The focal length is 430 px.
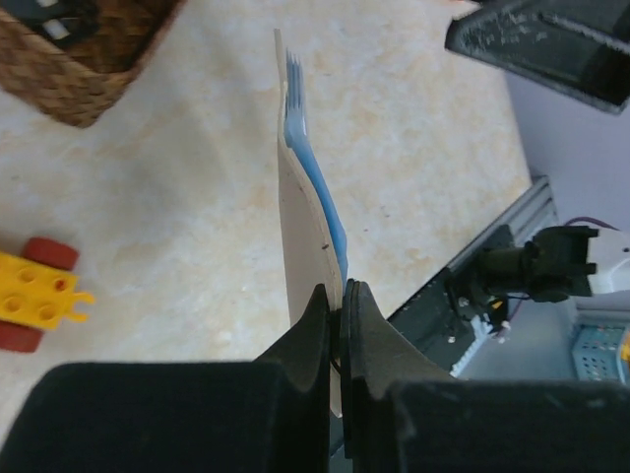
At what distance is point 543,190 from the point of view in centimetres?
77.1

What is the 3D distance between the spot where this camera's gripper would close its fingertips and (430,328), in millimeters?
392

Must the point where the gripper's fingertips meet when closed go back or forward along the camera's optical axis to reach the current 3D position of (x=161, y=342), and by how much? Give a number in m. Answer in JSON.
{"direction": "forward", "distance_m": 0.160}

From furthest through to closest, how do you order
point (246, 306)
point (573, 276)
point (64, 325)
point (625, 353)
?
point (625, 353) → point (573, 276) → point (246, 306) → point (64, 325)

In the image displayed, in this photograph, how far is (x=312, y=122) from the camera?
0.415 m

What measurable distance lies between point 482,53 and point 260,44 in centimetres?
26.0

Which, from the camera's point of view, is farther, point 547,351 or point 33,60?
point 547,351

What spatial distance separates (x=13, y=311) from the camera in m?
0.230

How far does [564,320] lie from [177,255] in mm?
759

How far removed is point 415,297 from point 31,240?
15.10 inches

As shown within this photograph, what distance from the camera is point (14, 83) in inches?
9.65

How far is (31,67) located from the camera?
224mm

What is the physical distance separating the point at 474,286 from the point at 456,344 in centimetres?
8.5

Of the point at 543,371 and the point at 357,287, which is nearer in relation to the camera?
the point at 357,287

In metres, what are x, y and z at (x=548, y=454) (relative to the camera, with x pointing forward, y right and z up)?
(0.029, 0.017, -0.016)

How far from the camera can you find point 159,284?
1.017ft

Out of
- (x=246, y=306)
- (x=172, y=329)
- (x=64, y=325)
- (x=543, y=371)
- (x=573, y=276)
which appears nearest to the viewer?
(x=64, y=325)

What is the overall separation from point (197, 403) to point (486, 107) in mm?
715

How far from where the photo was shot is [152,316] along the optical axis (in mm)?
305

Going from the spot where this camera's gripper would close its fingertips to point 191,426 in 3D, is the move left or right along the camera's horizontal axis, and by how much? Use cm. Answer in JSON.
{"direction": "left", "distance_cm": 2.0}

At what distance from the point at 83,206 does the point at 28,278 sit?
0.202ft

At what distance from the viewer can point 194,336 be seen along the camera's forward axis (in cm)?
32.4

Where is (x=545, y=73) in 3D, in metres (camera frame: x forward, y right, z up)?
(0.172, 0.098, 0.069)

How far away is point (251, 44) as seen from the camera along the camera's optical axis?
1.231ft

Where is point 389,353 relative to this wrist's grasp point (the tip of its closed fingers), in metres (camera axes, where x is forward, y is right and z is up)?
(-0.061, 0.005, -0.005)

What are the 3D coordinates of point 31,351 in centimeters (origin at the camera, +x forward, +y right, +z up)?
(24.1, -15.5, -6.3)

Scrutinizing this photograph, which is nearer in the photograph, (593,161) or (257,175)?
(257,175)
